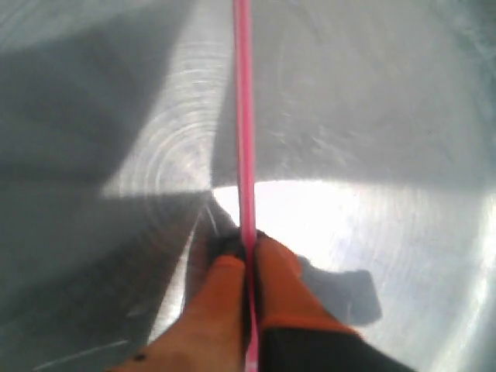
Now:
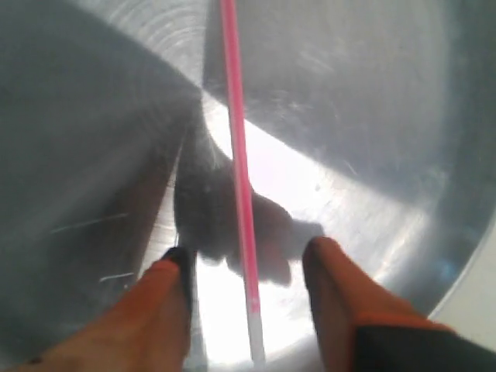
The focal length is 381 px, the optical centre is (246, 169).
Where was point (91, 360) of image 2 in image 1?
on the gripper
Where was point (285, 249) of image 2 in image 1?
hidden
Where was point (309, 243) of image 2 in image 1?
on the gripper
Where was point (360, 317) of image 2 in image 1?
on the gripper
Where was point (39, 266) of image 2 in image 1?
out of view
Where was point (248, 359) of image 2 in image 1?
out of view
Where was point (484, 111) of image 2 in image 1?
out of view
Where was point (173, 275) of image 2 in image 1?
on the gripper
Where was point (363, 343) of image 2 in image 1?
on the gripper
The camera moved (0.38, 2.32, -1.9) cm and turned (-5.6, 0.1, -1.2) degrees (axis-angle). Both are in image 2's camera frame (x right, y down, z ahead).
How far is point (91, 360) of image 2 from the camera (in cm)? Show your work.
Match in image 1: it moves with the camera, so can't triangulate
Depth ≈ 6.2 cm
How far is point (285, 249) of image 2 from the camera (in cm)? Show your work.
Match in image 1: hidden, so can't triangulate
Depth ≈ 15.9 cm
